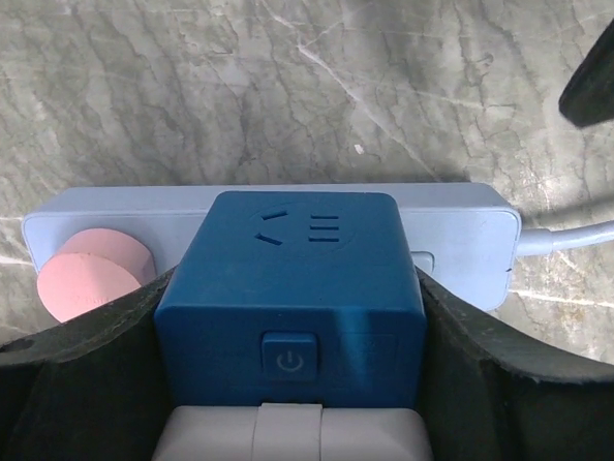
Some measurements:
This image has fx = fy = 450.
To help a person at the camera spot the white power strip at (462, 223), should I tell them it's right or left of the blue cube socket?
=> Right
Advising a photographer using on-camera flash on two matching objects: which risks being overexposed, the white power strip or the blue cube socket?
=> The blue cube socket
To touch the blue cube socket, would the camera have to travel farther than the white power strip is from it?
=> No
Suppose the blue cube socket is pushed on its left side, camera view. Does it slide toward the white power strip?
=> Yes
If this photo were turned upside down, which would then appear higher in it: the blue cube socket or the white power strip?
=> The blue cube socket
